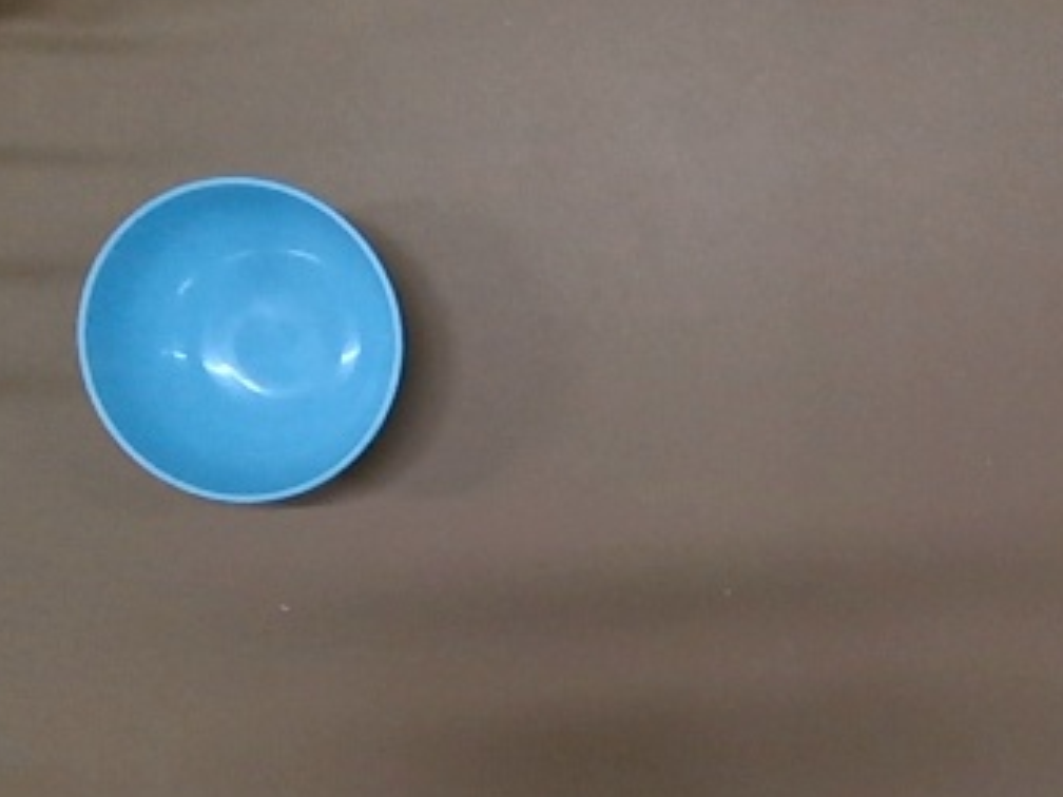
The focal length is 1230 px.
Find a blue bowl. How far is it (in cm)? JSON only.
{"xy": [235, 311], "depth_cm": 54.0}
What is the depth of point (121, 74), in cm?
54.5
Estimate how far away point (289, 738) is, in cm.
57.1
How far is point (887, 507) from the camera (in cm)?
56.4
